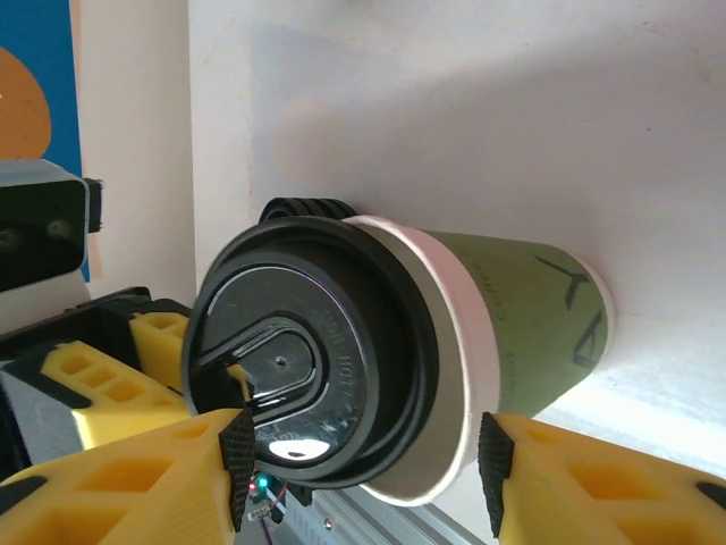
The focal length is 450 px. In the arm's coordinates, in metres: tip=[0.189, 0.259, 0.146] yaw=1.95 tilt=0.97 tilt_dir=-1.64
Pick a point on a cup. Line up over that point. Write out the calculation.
Cup: pixel (512, 307)
Where the gripper would land: (481, 393)
Offset right in the picture ≈ -0.005 m (measured parallel to the ground, though from here the point appears right of the landing spot)
Offset up in the picture ≈ 0.020 m
Picture right, in the arm's axes = (cos(yaw), sin(yaw)) = (cos(1.95), sin(1.95)) = (-0.370, 0.929)
Picture up, in the arm's axes = (-sin(yaw), cos(yaw)) = (-0.929, -0.370)
Move = offset right · picture right + offset up · picture up = -0.005 · (-0.370, 0.929) + 0.020 · (-0.929, -0.370) = (-0.017, -0.012) m
Goal = tip + move = (0.189, 0.259) + (-0.017, -0.012) = (0.172, 0.247) m
Distance to move = √((-0.017)² + (-0.012)²) = 0.021 m
Lined up to begin with (within 0.02 m)? 0.021 ≥ 0.02, so no
